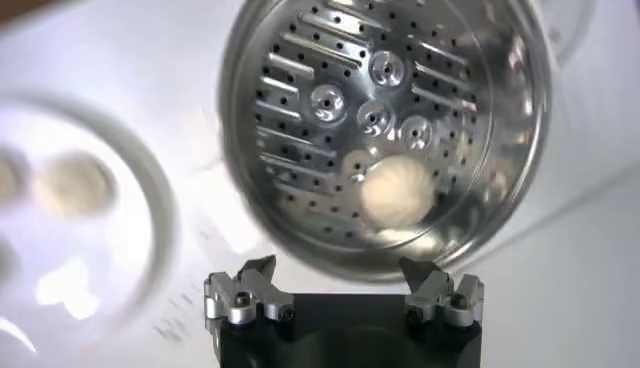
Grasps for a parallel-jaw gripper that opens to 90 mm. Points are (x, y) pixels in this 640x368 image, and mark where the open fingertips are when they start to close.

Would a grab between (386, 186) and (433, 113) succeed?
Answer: No

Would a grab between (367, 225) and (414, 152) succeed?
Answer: Yes

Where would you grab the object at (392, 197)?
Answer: [[364, 221], [424, 161]]

